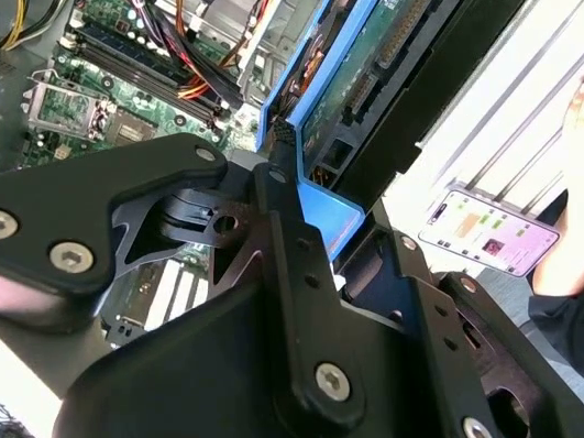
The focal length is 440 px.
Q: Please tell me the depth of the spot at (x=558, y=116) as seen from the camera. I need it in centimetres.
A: 44.6 cm
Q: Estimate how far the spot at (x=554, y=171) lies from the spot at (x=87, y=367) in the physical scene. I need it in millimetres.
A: 531 mm
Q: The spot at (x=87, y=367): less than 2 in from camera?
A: no
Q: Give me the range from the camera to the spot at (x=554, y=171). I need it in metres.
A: 0.481 m
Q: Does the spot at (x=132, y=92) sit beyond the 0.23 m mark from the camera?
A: yes
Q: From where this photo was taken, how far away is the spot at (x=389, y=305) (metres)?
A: 0.105 m
